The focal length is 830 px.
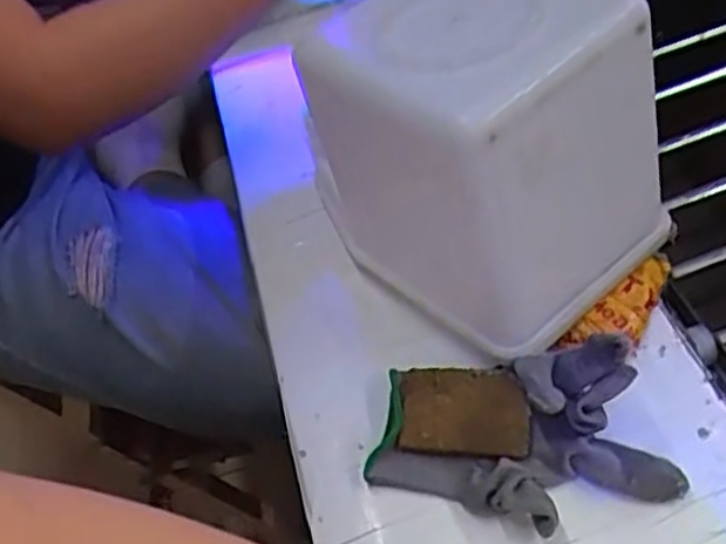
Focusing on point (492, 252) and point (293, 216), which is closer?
point (492, 252)

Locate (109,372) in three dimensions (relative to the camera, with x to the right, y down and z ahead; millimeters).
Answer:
(-209, 83, 690)

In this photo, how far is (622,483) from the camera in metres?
0.417

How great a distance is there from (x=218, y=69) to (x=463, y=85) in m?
0.403

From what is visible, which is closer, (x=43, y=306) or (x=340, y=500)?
(x=340, y=500)

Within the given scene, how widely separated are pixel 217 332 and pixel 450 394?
246 mm

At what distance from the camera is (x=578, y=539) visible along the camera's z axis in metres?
0.410

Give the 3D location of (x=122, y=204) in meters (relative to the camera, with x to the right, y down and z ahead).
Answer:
(-0.221, -0.062, 0.766)

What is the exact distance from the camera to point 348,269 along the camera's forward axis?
546mm

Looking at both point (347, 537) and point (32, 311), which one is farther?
point (32, 311)

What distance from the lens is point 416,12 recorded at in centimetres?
43.5

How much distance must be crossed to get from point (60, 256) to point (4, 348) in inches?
3.81

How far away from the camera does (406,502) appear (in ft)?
1.440

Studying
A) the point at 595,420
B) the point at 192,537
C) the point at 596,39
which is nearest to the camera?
the point at 192,537

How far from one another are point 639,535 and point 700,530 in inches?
1.15

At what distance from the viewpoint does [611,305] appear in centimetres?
47.1

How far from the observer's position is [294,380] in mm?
517

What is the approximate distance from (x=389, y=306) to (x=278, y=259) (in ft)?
0.359

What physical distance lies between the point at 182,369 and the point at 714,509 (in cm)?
42.1

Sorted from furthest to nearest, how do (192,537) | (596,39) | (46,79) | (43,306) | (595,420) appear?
(43,306), (46,79), (595,420), (596,39), (192,537)

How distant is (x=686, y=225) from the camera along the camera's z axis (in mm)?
566

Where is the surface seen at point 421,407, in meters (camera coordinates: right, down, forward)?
(0.032, 0.075, 0.458)

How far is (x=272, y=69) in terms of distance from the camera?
0.758 m
